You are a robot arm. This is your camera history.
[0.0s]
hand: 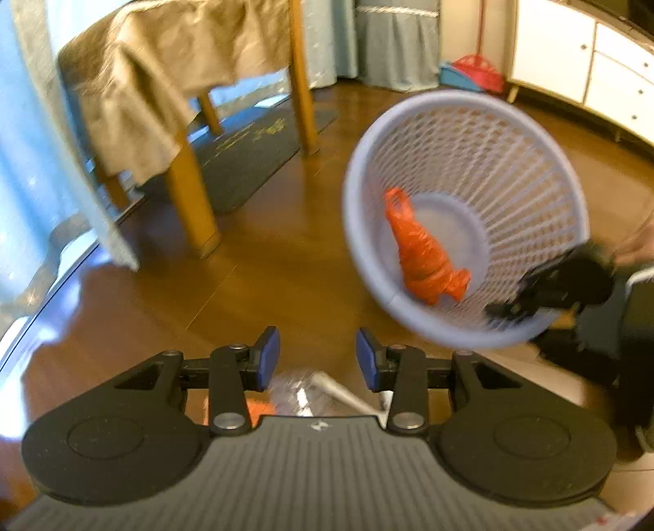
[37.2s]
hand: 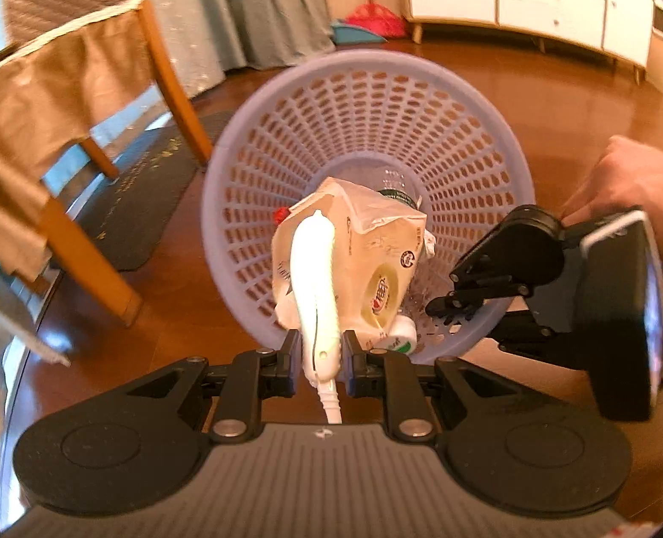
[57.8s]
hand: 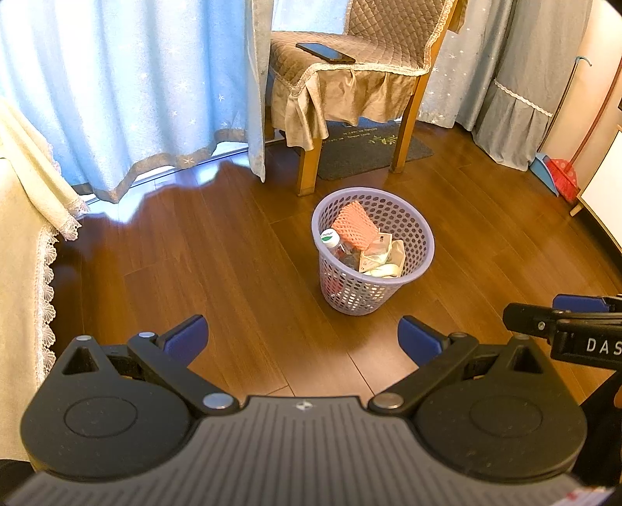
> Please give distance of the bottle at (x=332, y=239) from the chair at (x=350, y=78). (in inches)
~14.5 inches.
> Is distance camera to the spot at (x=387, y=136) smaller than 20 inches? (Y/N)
N.
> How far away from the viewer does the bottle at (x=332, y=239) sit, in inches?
~19.9 inches.
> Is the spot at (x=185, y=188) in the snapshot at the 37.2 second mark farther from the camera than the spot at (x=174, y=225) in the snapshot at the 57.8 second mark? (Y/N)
N.
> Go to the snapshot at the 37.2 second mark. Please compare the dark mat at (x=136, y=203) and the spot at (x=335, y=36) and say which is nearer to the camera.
The dark mat at (x=136, y=203).
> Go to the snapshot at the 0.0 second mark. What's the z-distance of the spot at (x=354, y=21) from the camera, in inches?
~37.0 inches.
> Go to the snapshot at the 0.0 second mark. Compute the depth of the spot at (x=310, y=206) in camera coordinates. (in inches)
~21.4 inches.
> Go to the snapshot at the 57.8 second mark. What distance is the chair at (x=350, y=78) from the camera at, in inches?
~21.8 inches.
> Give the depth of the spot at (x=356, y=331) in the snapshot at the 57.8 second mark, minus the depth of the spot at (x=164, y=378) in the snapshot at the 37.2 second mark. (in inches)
20.7 inches.
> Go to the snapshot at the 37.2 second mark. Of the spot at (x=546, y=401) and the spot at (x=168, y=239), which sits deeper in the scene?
The spot at (x=168, y=239).
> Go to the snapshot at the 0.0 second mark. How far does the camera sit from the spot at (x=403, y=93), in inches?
~39.9 inches.
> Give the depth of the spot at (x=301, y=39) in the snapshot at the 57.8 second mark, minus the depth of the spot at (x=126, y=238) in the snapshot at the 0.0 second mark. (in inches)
3.5 inches.
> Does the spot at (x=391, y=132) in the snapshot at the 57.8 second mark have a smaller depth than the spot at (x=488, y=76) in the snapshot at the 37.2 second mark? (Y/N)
N.
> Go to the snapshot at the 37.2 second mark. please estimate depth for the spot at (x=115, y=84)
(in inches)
~11.5 inches.
